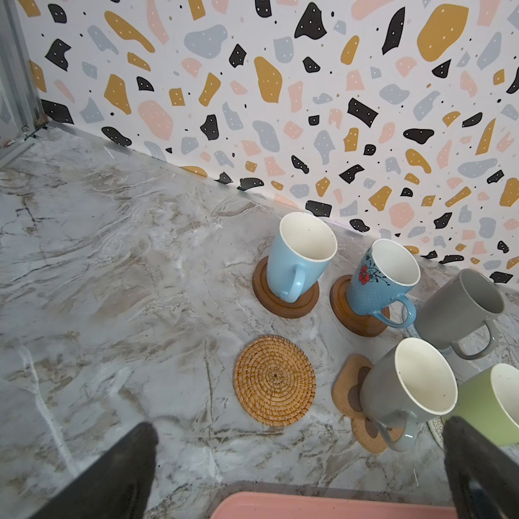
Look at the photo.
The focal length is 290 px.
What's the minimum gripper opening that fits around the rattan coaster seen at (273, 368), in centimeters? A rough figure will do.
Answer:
10 cm
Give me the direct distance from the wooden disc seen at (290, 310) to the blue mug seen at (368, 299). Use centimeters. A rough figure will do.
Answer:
12 cm
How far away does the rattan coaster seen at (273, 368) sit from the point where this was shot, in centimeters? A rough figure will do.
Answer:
37 cm
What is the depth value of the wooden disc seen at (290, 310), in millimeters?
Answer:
426 mm
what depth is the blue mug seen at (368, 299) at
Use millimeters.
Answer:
433 mm
